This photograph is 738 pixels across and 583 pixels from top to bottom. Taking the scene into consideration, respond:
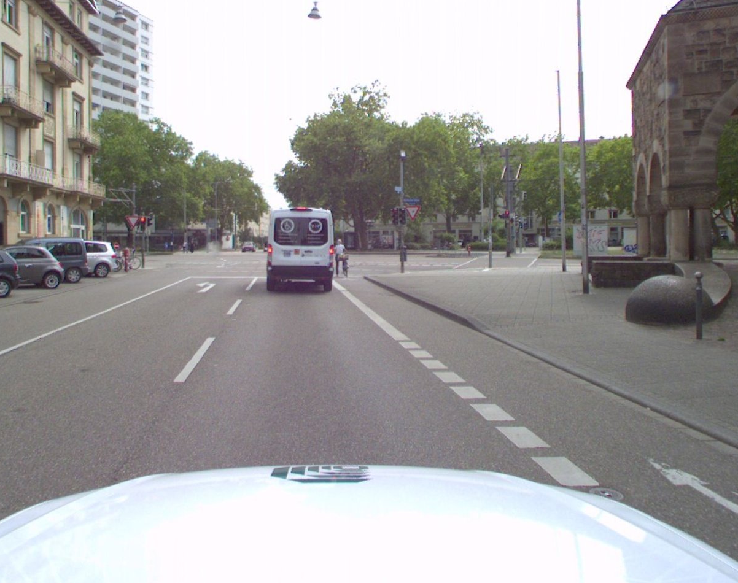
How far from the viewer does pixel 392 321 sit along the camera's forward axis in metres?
11.6

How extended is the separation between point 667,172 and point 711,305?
22.3ft

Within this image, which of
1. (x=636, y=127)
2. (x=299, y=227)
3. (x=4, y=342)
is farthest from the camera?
(x=636, y=127)

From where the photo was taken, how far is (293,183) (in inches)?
2806

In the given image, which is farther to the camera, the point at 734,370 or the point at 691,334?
the point at 691,334

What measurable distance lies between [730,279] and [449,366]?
799 cm

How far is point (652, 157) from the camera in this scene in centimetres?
1811

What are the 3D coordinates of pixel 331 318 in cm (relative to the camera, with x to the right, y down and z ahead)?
(-83, 49, 1186)

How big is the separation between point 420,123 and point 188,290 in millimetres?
57025

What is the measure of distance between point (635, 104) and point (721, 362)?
54.0ft

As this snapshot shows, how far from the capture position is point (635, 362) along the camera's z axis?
747cm

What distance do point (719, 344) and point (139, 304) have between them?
12243 millimetres

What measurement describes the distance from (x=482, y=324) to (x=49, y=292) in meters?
15.1

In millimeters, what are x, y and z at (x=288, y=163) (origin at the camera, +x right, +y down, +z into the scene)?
(-10766, -16445, 75109)

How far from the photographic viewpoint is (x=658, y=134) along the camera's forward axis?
662 inches

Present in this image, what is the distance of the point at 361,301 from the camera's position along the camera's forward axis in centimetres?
1560

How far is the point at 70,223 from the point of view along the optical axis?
37.9 meters

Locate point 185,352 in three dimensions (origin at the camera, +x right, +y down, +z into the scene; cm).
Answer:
(-255, 80, 796)

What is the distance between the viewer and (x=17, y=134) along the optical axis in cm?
2970

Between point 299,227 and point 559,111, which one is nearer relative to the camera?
point 299,227

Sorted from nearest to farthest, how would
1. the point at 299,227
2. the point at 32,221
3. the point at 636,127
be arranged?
the point at 299,227 → the point at 636,127 → the point at 32,221

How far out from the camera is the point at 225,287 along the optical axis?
19.9m

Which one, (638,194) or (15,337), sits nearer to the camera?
(15,337)
